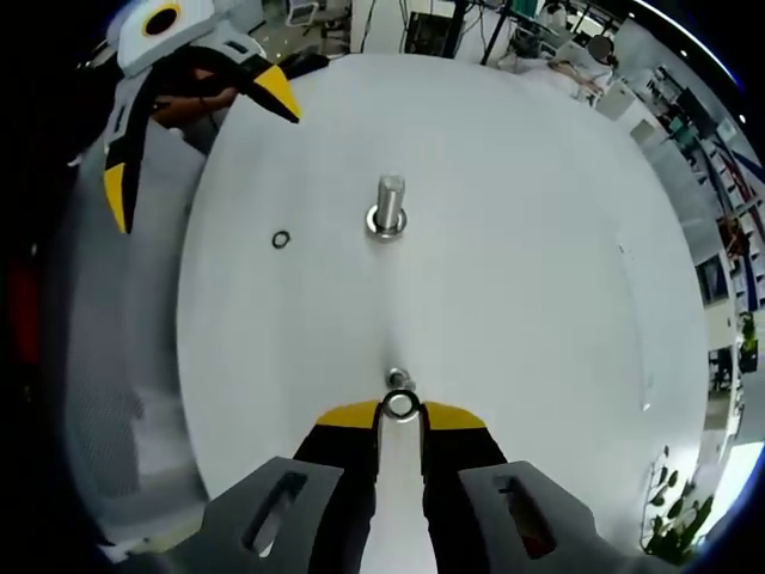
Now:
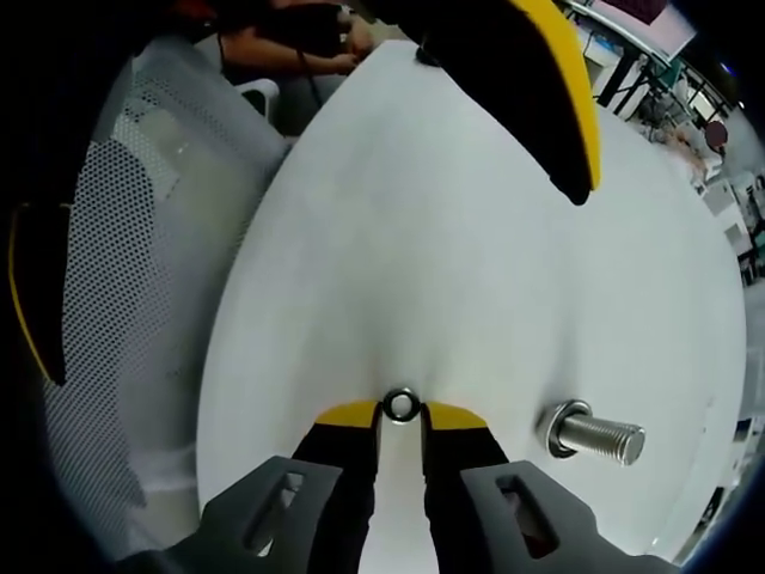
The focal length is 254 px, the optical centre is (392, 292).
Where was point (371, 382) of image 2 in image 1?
[264, 235]
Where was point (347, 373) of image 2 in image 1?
[252, 236]
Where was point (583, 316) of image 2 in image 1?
[384, 170]
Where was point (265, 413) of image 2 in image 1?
[215, 279]
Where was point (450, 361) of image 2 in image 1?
[301, 212]
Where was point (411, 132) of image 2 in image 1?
[269, 126]
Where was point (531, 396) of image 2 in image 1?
[356, 215]
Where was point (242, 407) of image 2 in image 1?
[202, 284]
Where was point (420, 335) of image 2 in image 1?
[283, 206]
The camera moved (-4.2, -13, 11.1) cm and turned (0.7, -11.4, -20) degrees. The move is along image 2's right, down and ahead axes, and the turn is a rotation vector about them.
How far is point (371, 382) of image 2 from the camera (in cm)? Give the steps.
Same point in image 1: (264, 235)
Lens distortion: too large to triangulate
Depth by eye ≈ 12.5 cm
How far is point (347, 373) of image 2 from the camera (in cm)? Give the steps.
Same point in image 1: (252, 236)
Lens distortion: too large to triangulate
Depth by eye ≈ 12.7 cm
